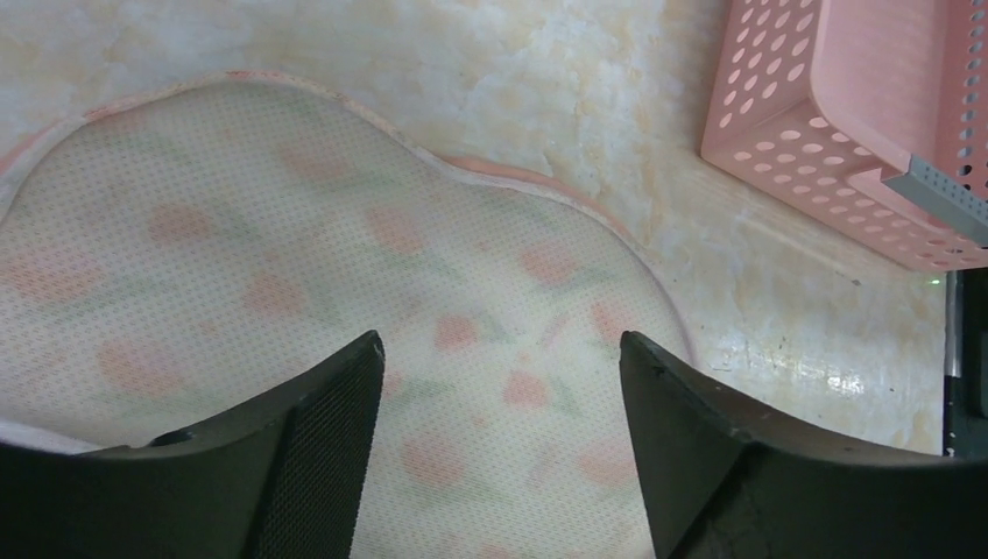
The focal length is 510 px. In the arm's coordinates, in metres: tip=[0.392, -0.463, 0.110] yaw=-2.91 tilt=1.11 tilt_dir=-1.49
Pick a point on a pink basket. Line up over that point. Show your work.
Pink basket: pixel (848, 75)
Spot straight below the gripper: (449, 361)
Offset right in the image ≈ 0.282 m
Offset up in the image ≈ 0.205 m
Image right, in the arm's axes = (cos(yaw), sin(yaw)) = (cos(-2.91), sin(-2.91)) = (-0.973, -0.230)
Image up, in the arm's axes = (-sin(yaw), cos(yaw)) = (0.230, -0.973)
Move = offset right × image right + offset up × image up = 0.282 × (-0.973, -0.230) + 0.205 × (0.230, -0.973) = (-0.227, -0.264) m
Target = tip + move = (0.392, -0.463) + (-0.227, -0.264) = (0.165, -0.727) m
Length of the move = √((-0.227)² + (-0.264)²) = 0.348 m
Lined up already (within 0.02 m)? 0.348 ≥ 0.02, so no
